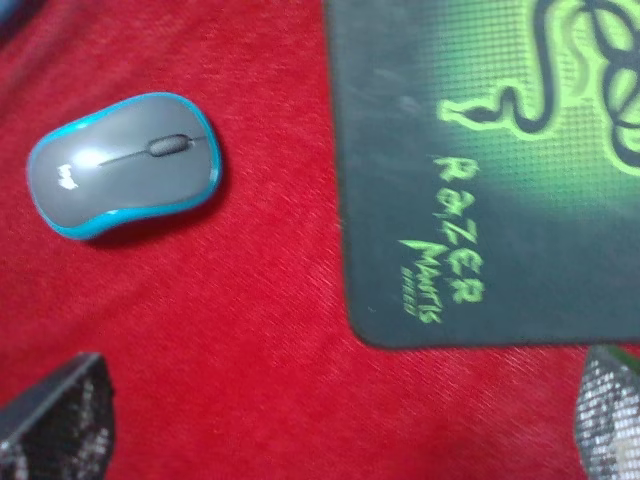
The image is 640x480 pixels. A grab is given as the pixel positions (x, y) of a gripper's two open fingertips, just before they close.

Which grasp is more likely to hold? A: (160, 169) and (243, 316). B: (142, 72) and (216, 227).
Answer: B

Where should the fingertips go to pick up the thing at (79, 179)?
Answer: [[108, 92], [157, 241]]

